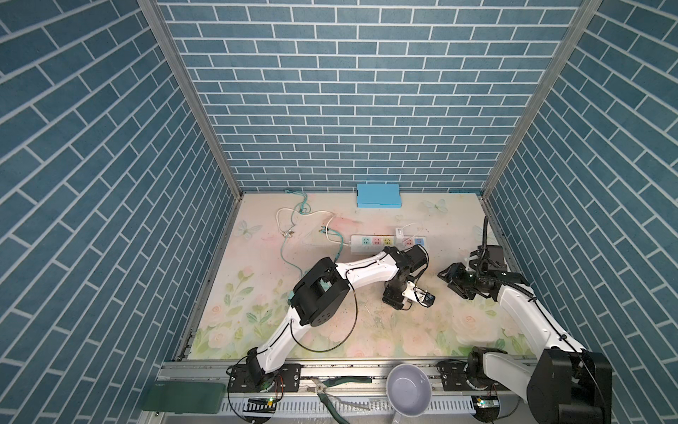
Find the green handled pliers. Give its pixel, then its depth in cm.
(319, 387), 72.5 cm
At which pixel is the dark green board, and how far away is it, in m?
(178, 396), 0.695 m
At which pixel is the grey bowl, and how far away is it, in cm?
(409, 387), 73.1 cm
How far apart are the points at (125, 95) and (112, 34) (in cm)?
13.5
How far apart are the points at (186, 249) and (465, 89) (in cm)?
111.4
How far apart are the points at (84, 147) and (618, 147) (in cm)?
124.0
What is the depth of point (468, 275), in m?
0.748
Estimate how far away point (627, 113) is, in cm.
62.6
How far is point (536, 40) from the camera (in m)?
0.795
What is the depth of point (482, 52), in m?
0.818
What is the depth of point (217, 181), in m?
1.116
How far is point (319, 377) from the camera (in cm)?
76.5
